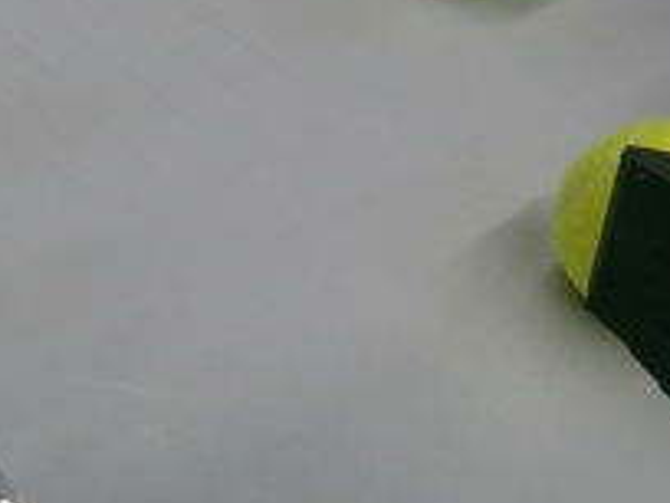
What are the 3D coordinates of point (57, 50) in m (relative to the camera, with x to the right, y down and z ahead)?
(-0.131, -0.095, 0.318)

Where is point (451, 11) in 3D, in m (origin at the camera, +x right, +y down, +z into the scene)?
(0.062, -0.131, 0.398)

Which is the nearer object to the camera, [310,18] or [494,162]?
[494,162]

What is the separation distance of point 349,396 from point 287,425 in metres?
0.022

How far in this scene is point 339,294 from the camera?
0.803 feet

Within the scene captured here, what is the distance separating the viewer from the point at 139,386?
0.206m

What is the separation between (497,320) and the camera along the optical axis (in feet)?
0.816

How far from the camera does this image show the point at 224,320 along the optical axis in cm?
22.8

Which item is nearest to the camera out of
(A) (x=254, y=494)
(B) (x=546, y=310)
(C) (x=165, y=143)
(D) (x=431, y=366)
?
(A) (x=254, y=494)

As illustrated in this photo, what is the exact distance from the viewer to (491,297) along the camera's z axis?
0.255 meters

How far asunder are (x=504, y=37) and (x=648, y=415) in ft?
0.721

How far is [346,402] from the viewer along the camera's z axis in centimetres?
21.6

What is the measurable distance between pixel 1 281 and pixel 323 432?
0.375 feet

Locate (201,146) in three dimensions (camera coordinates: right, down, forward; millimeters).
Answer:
(-55, -43, 286)

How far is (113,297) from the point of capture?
22.6 centimetres

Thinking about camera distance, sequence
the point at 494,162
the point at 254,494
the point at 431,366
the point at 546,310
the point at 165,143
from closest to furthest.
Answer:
the point at 254,494
the point at 431,366
the point at 546,310
the point at 165,143
the point at 494,162

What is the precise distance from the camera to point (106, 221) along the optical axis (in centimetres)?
24.9

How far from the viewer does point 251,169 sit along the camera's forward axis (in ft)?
0.924

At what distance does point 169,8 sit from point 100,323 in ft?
0.678

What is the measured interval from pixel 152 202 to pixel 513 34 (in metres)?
0.228

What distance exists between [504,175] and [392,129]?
4.9 cm

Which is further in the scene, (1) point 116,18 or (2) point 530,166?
(1) point 116,18

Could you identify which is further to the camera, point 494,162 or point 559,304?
point 494,162
